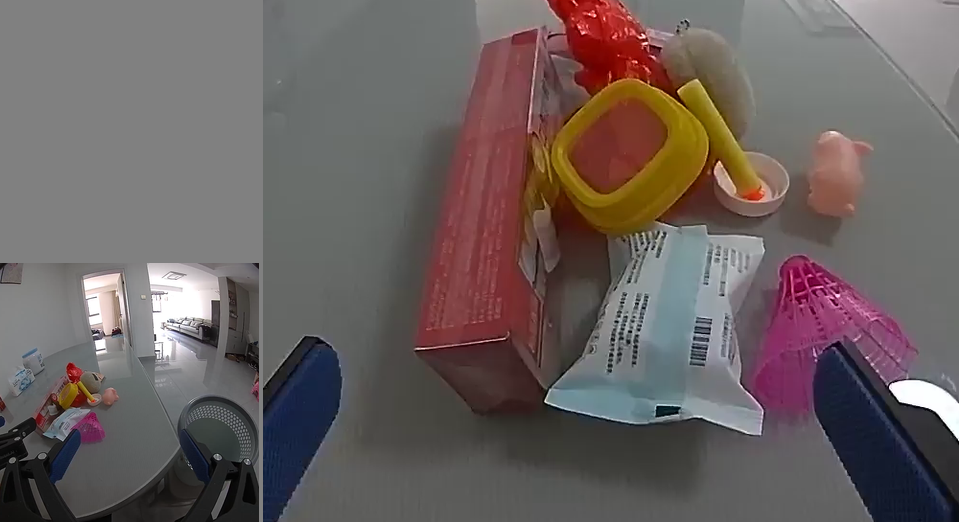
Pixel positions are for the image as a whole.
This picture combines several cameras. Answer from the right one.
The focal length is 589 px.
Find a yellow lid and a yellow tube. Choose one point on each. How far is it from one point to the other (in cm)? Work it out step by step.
Yellow lid: pixel (627, 156), depth ≈ 26.6 cm
Yellow tube: pixel (723, 137), depth ≈ 28.3 cm
Gap across the image ≈ 5.0 cm
Depth gap = 28.3 − 26.6 = 1.7 cm
Distance = √(gap across the image² + depth gap²) = √(5.0² + 1.7²) = 5.3 cm
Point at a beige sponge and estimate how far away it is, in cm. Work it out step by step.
Pixel: (718, 75)
Edge pixels: (670, 35), (753, 110)
Span in pixels = √((753 − 670)² + (110 − 35)²) = 112 px
True span ≈ 5.9 cm
Distance from the camera = focal length × true span / span in pixels = 589 × 5.9 / 112 = 31.0 cm
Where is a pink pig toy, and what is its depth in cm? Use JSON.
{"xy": [838, 175], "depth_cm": 27.4}
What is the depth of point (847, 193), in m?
0.273
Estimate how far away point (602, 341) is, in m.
0.206
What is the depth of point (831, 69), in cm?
40.5
